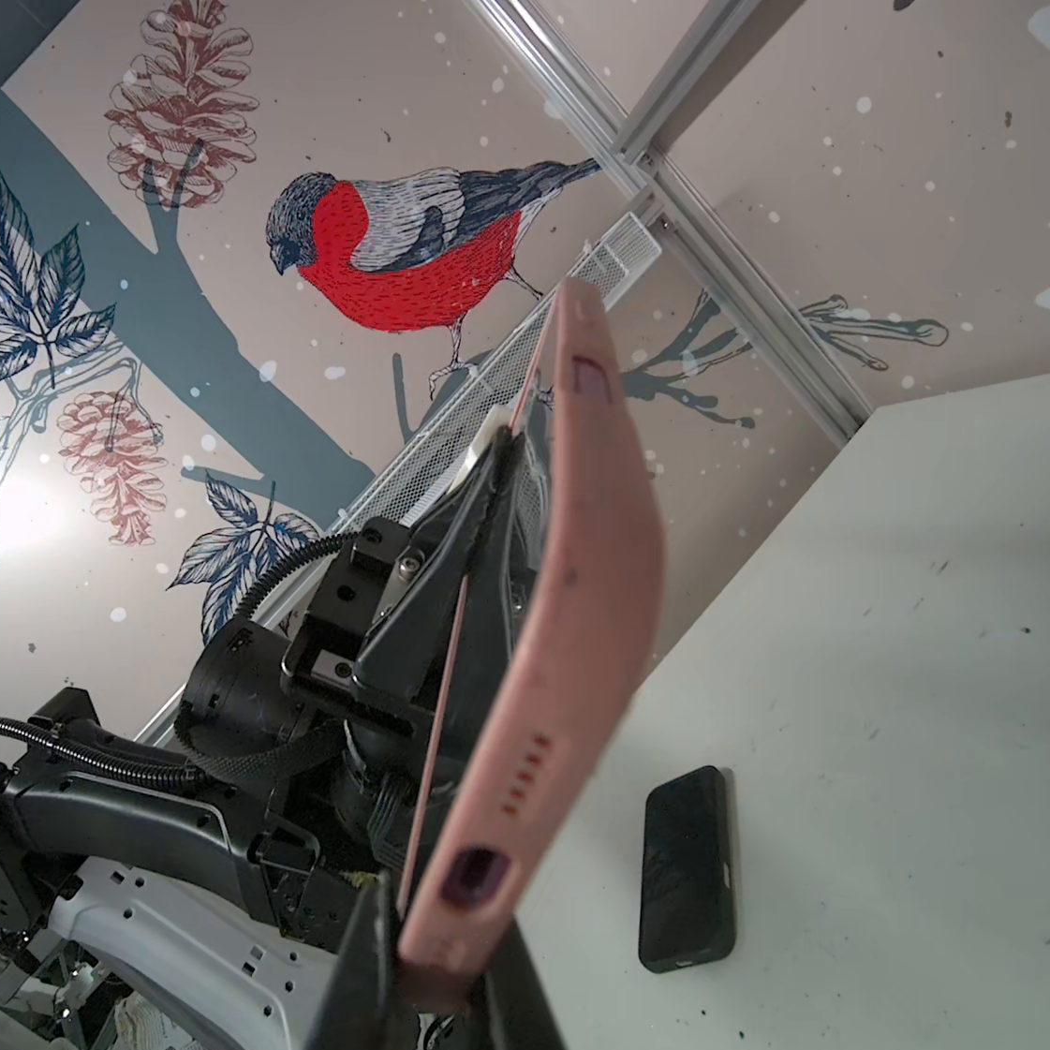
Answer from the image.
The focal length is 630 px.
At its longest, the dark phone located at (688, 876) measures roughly 14.3 cm.
